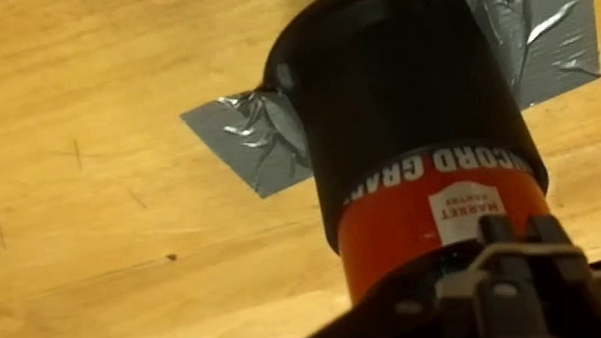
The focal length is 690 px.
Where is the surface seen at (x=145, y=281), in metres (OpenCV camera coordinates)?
(-0.080, 0.059, 0.376)

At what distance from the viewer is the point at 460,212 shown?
0.614 feet

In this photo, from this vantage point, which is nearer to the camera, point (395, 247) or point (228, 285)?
point (395, 247)

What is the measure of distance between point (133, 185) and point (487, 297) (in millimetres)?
216

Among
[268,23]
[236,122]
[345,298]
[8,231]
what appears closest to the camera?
[268,23]

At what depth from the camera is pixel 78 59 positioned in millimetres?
249

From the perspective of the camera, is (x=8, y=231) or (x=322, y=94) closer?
(x=322, y=94)

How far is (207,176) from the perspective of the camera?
31.3 centimetres

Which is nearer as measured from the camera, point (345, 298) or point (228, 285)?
point (228, 285)

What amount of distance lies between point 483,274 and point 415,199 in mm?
59

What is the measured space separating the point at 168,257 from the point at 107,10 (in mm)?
160

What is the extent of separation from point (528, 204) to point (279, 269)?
214mm

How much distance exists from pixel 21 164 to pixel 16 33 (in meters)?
0.070

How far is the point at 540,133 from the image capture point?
0.324 m

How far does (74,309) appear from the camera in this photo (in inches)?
15.27

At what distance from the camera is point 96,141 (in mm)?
285

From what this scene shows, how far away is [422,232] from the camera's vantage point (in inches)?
7.35

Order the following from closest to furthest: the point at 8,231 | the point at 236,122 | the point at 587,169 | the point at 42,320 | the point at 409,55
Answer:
the point at 409,55 → the point at 236,122 → the point at 8,231 → the point at 587,169 → the point at 42,320

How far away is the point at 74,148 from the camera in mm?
286

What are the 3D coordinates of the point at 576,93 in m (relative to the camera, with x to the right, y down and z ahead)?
(0.127, -0.035, 0.301)

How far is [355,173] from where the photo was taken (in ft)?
0.694

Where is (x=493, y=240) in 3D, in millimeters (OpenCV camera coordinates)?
(43, 16, 149)

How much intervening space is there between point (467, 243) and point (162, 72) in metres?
0.134
